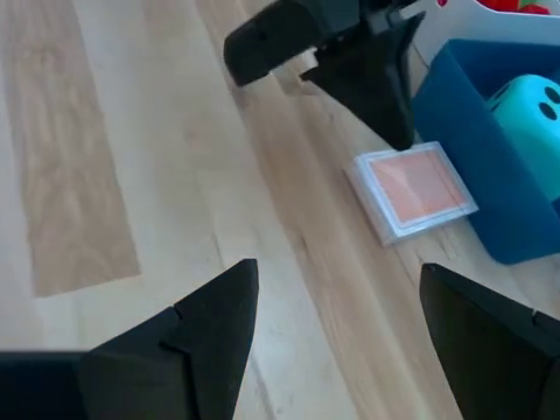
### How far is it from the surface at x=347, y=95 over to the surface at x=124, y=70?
~15.1 centimeters

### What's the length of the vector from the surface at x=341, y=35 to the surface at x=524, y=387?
~17.8 centimeters

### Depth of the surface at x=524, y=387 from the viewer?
~6.1 centimeters

